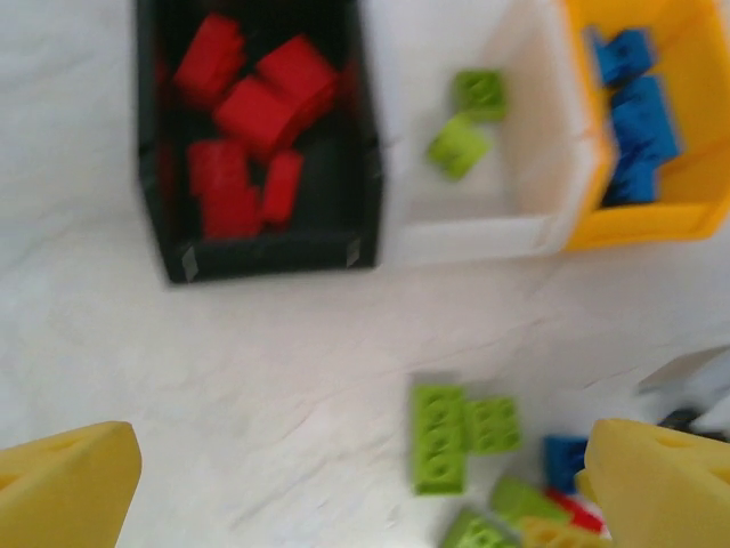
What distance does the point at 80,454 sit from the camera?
7.5 centimetres

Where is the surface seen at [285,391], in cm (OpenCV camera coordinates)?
(-4.4, 7.0, 27.2)

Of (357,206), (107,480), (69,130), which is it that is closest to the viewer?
(107,480)

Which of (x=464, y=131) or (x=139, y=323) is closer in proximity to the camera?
(x=139, y=323)

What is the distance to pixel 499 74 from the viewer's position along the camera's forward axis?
1.035ft

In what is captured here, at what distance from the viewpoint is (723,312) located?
33.5 cm

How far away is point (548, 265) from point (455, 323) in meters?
0.083

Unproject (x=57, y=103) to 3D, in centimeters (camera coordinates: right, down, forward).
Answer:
(-19.3, -11.0, 28.4)

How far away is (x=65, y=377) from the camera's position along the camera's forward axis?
0.253 metres

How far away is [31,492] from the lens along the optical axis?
6.5cm

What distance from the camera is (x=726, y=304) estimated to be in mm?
337

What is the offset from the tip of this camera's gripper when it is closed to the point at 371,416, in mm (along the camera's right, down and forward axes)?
(7, 52, 185)

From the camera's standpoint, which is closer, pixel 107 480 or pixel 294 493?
pixel 107 480

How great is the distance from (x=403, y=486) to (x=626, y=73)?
1.106 feet

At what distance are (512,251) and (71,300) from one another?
0.880 ft

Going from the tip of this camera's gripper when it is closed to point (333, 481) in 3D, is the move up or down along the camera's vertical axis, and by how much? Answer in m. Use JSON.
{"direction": "down", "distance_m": 0.087}

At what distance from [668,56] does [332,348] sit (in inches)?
12.53

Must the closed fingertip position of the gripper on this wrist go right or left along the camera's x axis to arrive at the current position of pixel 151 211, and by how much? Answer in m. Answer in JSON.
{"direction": "left", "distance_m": 0.100}

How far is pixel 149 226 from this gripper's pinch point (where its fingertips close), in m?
0.173

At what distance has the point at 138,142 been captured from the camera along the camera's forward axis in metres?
0.209

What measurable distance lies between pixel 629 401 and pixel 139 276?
0.334 m

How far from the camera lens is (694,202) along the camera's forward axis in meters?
0.310

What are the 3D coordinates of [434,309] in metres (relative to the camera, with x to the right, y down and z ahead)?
(0.050, 0.023, 0.298)

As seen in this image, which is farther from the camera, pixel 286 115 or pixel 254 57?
pixel 254 57

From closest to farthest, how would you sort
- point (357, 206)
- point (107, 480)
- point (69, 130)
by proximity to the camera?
point (107, 480) < point (357, 206) < point (69, 130)

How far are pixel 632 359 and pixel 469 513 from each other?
160mm

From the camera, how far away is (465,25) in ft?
1.137
